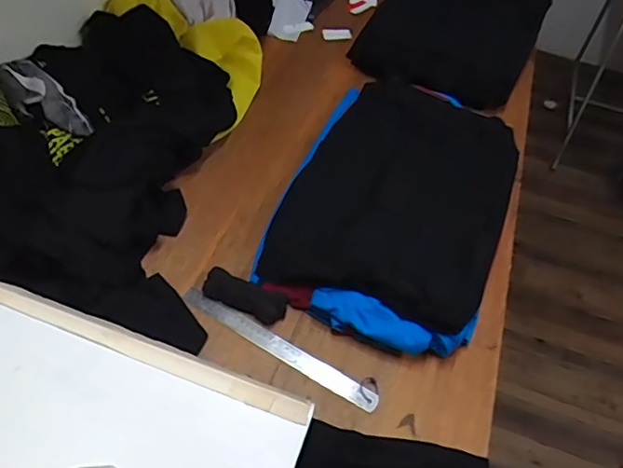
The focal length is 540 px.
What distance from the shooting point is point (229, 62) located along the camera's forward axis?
42.54 inches

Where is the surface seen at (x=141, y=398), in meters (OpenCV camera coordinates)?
(-0.174, 0.168, 0.552)

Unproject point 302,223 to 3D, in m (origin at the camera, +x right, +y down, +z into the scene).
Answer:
(-0.014, -0.016, 0.825)

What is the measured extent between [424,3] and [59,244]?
83.0 cm

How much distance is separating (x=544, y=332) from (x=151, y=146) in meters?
1.431

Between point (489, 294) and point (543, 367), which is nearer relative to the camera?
point (489, 294)

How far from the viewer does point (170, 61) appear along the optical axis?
1.012 metres

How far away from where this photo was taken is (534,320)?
5.876ft

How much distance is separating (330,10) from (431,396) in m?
0.962

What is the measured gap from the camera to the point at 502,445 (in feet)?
4.943

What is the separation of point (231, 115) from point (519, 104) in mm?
669

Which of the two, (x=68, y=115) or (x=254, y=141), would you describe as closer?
(x=68, y=115)

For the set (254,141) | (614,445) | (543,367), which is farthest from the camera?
(543,367)

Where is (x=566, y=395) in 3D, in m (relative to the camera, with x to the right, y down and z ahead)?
(0.779, 0.493, 1.651)

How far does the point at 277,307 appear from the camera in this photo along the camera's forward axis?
0.809 meters

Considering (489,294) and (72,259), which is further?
(489,294)

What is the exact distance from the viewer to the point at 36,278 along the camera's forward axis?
771mm

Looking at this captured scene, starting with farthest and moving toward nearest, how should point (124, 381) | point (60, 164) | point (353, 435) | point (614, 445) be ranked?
point (614, 445)
point (60, 164)
point (353, 435)
point (124, 381)

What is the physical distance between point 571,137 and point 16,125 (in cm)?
219.1

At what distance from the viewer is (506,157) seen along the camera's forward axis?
3.319ft

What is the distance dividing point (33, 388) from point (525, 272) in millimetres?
1685

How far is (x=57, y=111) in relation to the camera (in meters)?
0.869

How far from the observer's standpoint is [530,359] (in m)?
1.705
